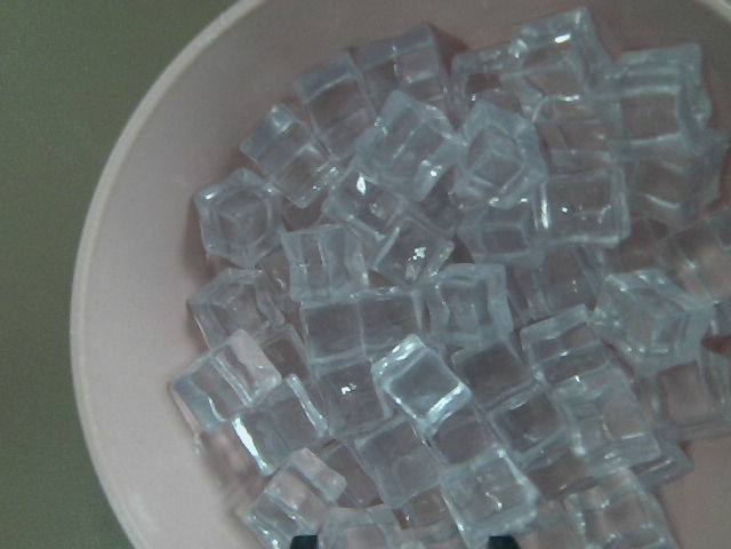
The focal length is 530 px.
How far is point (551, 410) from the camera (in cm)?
17.1
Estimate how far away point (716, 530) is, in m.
0.167
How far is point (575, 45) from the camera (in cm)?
14.6
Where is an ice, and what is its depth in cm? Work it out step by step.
Location: (282, 145)
Opposite edges: (261, 123), (321, 191)
Span in pixels = √((321 − 261)² + (191 − 123)²) = 91 px
Physical span ≈ 2.9 cm
Depth = focal length × physical span ÷ span in pixels = 530 × 2.9 ÷ 91 = 16.9 cm
